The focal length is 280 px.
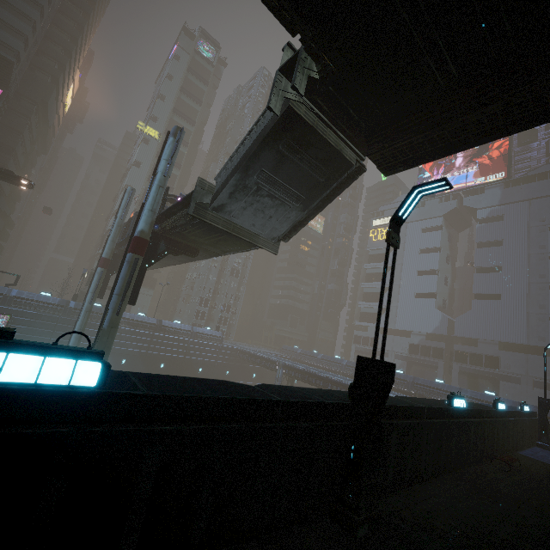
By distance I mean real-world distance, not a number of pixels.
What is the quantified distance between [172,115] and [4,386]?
74.1 metres

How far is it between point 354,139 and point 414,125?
10.2 ft

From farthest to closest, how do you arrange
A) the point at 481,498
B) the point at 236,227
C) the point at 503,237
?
the point at 503,237
the point at 236,227
the point at 481,498

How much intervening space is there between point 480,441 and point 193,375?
4311cm

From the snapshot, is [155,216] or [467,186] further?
[467,186]

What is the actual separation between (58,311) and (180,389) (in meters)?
42.0

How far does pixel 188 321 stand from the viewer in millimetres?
62375

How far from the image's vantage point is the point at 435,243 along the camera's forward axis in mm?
70312

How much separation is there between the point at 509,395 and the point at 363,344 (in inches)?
1268

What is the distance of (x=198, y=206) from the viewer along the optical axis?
13.0m

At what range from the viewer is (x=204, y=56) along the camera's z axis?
68.4 meters

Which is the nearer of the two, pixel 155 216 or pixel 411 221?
pixel 155 216

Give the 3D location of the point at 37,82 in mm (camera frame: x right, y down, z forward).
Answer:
(-39747, -32272, 46000)

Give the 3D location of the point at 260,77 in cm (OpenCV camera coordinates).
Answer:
(-392, -5455, 7606)

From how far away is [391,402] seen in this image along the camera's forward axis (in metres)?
7.57

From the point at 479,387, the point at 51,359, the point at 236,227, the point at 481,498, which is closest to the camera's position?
the point at 51,359

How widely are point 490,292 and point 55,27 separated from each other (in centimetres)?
9689

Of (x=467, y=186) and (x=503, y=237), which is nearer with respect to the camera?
(x=503, y=237)

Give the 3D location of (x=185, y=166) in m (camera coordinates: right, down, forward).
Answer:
(-21.94, -26.56, 67.19)

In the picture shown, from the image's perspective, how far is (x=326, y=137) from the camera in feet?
37.6

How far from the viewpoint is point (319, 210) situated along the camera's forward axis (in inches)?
581

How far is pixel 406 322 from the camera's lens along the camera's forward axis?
2741 inches

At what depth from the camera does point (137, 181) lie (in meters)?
60.2
